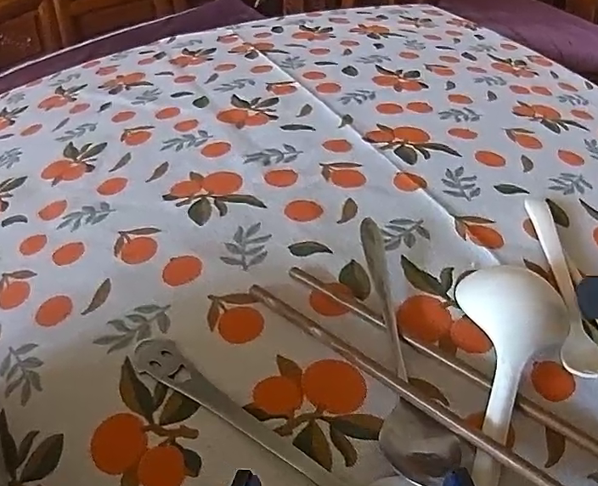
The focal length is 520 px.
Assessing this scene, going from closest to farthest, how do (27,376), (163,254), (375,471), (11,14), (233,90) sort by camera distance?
(375,471)
(27,376)
(163,254)
(233,90)
(11,14)

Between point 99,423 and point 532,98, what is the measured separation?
422 millimetres

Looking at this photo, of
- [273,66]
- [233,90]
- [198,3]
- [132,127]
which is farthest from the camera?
[198,3]

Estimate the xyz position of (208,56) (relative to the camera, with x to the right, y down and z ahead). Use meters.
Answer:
(-0.097, -0.199, 0.522)

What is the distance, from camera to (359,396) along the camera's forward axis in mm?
198

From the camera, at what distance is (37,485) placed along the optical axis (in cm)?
17.2

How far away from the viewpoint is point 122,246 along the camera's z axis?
0.281 metres

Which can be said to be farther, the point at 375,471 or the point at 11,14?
the point at 11,14

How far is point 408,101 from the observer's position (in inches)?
16.10

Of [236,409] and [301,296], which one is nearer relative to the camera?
[236,409]

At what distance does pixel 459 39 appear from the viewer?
0.557m

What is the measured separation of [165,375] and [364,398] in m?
0.084

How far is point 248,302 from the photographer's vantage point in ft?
0.792

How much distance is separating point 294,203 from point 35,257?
156mm

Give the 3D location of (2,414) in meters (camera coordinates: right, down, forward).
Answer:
(-0.136, 0.068, 0.199)

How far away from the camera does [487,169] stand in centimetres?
32.7

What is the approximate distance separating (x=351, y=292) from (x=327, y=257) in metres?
0.027

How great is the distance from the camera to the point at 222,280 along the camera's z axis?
25.3cm

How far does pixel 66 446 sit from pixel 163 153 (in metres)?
0.225

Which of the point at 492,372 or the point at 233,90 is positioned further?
the point at 233,90

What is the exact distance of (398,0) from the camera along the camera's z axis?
871mm

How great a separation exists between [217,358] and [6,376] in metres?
0.106

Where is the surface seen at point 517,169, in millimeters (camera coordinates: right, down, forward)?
(144, -54, 327)
